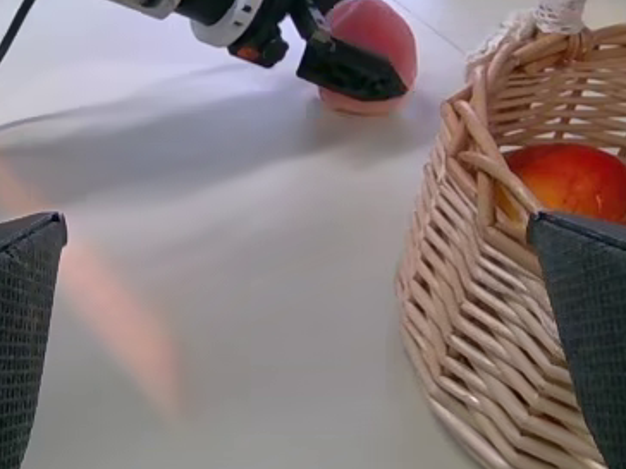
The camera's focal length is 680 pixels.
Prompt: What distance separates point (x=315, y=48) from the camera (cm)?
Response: 36 centimeters.

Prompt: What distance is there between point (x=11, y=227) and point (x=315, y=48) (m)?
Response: 0.29 meters.

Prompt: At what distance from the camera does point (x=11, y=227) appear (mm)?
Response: 83 millimeters.

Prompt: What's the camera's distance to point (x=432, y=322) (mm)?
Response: 245 millimeters.

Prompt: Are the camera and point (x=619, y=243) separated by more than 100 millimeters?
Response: No.

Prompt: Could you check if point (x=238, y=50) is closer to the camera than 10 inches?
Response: No.

